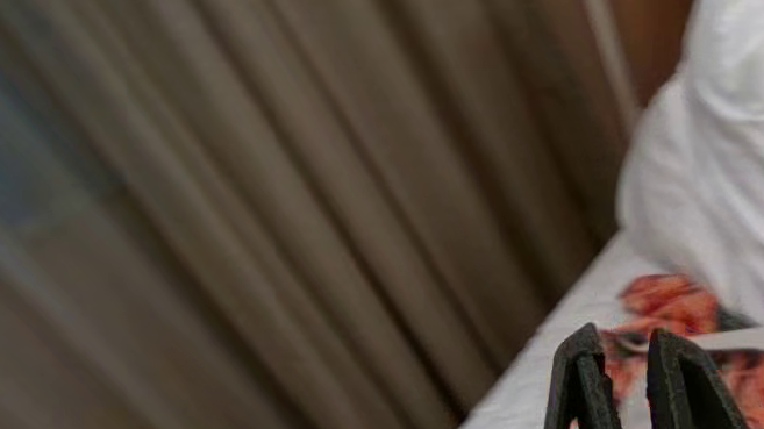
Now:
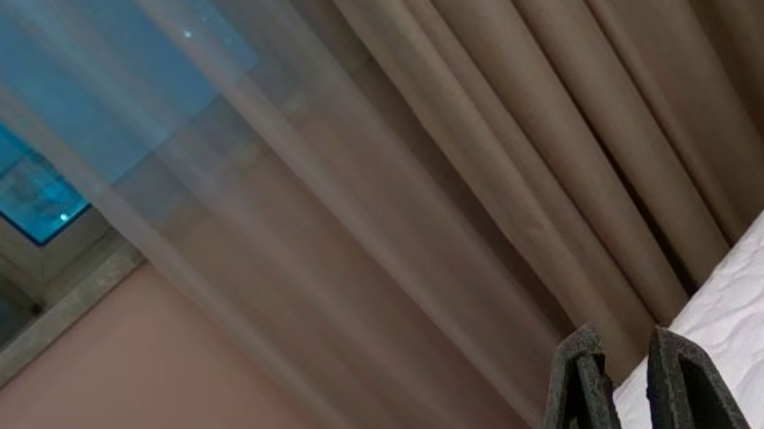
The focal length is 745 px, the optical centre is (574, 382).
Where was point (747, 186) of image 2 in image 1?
[514, 322]
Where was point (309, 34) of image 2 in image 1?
[51, 155]
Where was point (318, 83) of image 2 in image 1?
[58, 205]
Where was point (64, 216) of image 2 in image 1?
out of view
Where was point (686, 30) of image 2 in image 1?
[456, 180]
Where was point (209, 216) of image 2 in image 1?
out of view
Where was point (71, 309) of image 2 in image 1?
out of view
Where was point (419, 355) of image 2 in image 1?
out of view
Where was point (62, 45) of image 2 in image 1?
out of view
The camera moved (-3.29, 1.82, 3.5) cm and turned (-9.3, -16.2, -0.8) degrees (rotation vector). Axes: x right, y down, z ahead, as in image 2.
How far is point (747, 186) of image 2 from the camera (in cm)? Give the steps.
In image 1: (514, 322)
Lens distortion: small
With the camera's turn undone = (514, 322) rotated by (9.3, 16.2, 0.8) degrees = (730, 195)
Shift in x = 730 − 747 = -17 px
Pixels from centre = 730 − 574 = 156 px
Depth = (focal length × move right − pixels from centre × move ahead) / shift = (745 × (-3.29) − 156 × 3.5) / (-17) = (-2451.05 − 546) / (-17) = -2997.05 / (-17) = 176.3 cm
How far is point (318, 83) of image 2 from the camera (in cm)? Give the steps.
In image 1: (58, 205)
Lens distortion: small
With the camera's turn undone = (58, 205) rotated by (9.3, 16.2, 0.8) degrees = (311, 100)
Shift in y = 100 − 83 = 17 px
Pixels from centre = 100 − 382 = -282 px
Depth = (focal length × move down − pixels from centre × move ahead) / shift = (745 × 1.82 − (-282) × 3.5) / 17 = (1355.9 − (-987)) / 17 = 2342.9 / 17 = 137.8 cm
